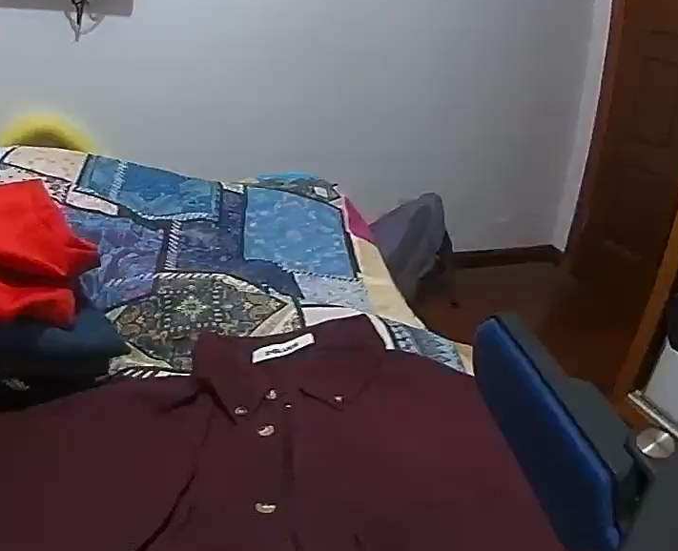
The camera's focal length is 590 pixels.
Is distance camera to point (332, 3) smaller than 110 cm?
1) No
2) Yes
1)
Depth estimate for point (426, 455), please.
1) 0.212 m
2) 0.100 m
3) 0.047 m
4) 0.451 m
4)
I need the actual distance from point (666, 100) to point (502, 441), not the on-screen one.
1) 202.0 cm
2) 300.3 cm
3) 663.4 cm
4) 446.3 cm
1)
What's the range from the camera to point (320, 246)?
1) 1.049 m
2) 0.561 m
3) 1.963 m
1)
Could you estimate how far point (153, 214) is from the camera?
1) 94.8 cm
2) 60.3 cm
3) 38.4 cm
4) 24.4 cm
1)
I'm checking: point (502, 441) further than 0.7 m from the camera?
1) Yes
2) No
2)
